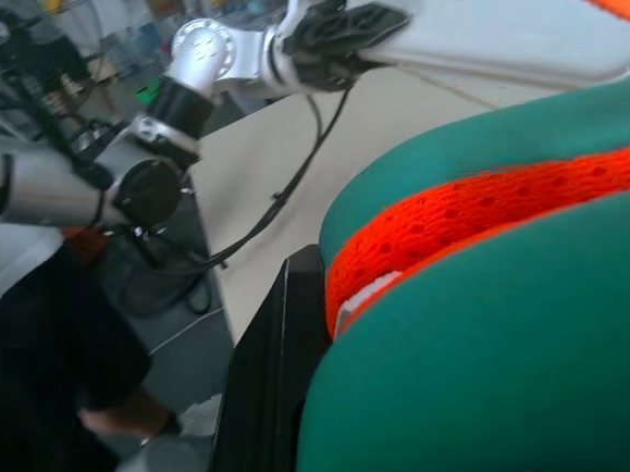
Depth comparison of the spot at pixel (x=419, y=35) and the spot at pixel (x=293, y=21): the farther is the spot at pixel (x=293, y=21).
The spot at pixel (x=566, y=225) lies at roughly 0.058 m from the camera.
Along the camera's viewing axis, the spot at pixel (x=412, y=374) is 0.054 m out.
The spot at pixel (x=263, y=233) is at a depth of 0.437 m.
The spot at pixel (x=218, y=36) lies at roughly 0.343 m from the camera.
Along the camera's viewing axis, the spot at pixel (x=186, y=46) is 0.343 m out.
